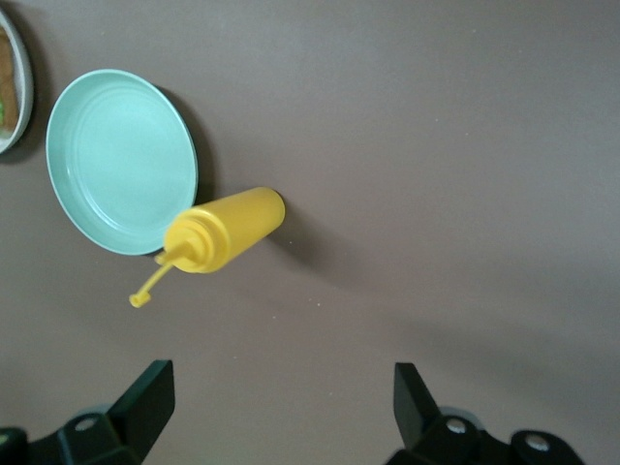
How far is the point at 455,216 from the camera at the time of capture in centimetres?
33.8

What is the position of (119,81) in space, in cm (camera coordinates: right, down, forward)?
(-20.2, -16.0, 39.0)

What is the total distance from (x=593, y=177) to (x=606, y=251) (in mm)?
63

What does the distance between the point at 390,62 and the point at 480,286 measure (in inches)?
8.56

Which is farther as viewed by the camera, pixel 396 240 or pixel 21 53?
pixel 21 53

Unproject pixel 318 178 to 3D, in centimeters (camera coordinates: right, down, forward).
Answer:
(0.6, -5.4, 36.7)

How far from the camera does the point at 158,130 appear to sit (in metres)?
0.403

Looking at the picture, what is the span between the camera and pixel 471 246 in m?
0.340

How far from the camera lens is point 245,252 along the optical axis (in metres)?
0.411

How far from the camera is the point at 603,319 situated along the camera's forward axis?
0.322 meters

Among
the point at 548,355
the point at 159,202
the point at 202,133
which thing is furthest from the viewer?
the point at 159,202

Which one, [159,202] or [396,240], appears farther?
[159,202]

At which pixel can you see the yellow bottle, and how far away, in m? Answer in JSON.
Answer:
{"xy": [226, 230], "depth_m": 0.260}

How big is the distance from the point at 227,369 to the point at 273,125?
0.294m

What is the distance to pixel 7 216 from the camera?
510mm

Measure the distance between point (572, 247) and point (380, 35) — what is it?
245 mm

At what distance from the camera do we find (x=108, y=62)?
40.8 centimetres

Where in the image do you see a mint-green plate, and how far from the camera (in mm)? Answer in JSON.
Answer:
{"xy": [117, 160], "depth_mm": 428}

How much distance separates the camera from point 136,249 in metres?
0.425
